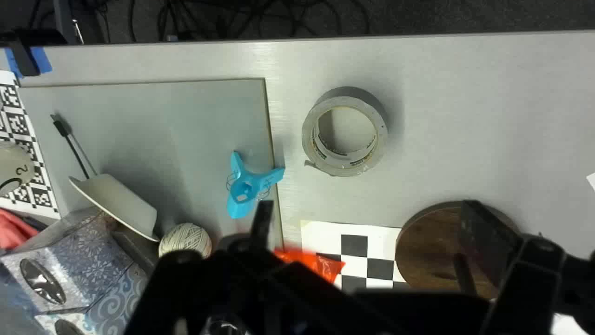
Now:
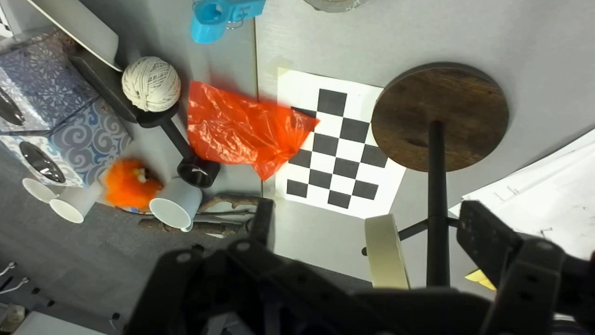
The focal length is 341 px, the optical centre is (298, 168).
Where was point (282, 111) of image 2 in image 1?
[308, 258]
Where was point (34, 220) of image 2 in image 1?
out of view
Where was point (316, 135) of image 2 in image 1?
[343, 277]
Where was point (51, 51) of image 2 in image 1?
[96, 230]
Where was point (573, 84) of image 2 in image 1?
[576, 209]
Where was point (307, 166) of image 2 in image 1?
hidden
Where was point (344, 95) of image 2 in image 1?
[365, 237]
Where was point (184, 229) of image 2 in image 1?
out of view
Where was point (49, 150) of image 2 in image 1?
[85, 325]
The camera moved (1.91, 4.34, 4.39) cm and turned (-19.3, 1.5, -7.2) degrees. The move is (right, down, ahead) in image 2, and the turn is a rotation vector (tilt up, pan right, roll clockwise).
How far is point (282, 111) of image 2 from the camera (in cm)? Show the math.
Match in image 1: (308, 258)
Lens distortion: small
Without the rotation = (308, 258) rotated by (19.3, -1.5, 7.2) degrees = (295, 141)
Disparity in y = 141 - 111 = 30 px
Pixels from centre = 141 - 168 = -27 px
Depth = (focal length × move down - pixels from centre × move ahead) / disparity = (341 × 4.34 - (-27) × 4.39) / 30 = (1479.94 - (-118.53)) / 30 = 1598.47 / 30 = 53.3 cm
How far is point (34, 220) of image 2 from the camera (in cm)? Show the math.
Match in image 1: out of view, so can't triangulate
Depth ≈ 299.2 cm
